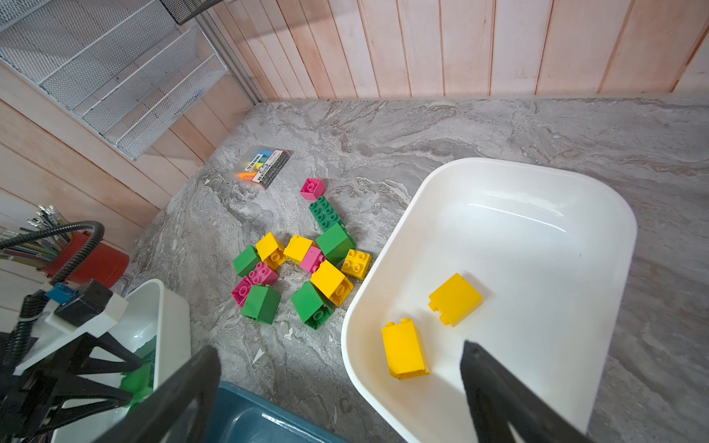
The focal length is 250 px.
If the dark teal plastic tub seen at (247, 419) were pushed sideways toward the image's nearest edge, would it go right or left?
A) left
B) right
A) left
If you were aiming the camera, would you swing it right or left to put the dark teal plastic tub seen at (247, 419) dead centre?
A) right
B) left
B) left
